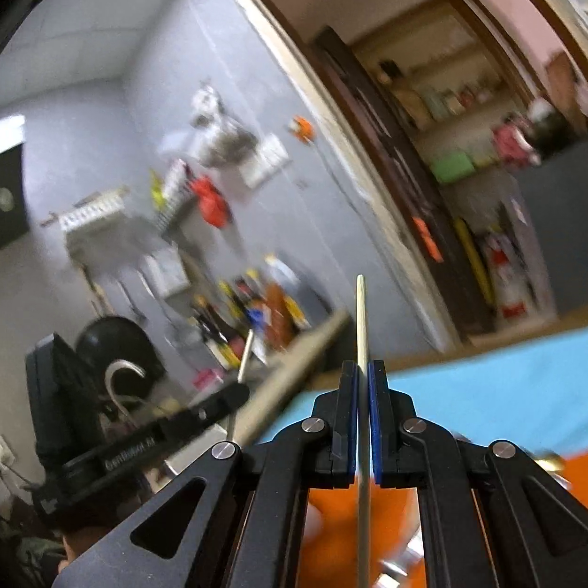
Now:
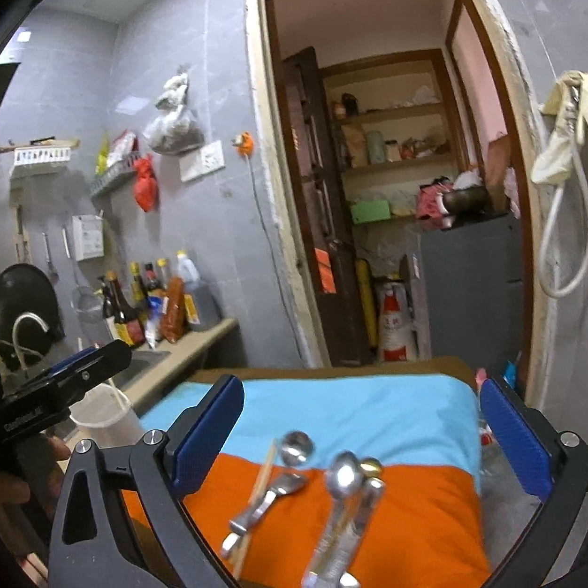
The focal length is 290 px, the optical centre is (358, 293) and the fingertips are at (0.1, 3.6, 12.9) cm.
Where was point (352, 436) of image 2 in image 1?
[522, 428]
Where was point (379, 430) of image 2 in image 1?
[549, 413]
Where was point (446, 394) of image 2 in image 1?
out of view
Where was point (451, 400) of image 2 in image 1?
out of view
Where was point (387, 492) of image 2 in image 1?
[575, 493]
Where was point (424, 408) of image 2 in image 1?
out of view
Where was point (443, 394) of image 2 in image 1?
out of view
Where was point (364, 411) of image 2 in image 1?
[528, 392]
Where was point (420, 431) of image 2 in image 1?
out of view
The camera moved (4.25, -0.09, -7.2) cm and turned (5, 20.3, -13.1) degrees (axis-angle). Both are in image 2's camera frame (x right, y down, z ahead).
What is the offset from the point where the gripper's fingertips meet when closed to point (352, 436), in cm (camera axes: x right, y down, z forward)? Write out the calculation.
Match in image 1: (522, 428)
Lens distortion: too large to triangulate
Depth ≈ 31.5 cm
Right of the camera ≈ -0.6 cm
Down from the camera ≈ 17.0 cm
From the fingertips = (right, down, depth) - fingertips = (-0.6, 17.0, 31.5) - (0.1, 3.6, 12.9) = (-0.7, 13.4, 18.6) cm
If I closed now, would that point be between the fingertips? no
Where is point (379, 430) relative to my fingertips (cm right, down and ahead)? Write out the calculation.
Match in image 1: (549, 413)
Lens distortion: too large to triangulate
Depth ≈ 31.7 cm
Right of the camera ≈ 2.6 cm
Down from the camera ≈ 16.3 cm
From the fingertips = (right, down, depth) - fingertips = (2.6, 16.3, 31.7) - (0.1, 3.6, 12.9) = (2.5, 12.7, 18.8) cm
If I closed now, would that point be between the fingertips? no
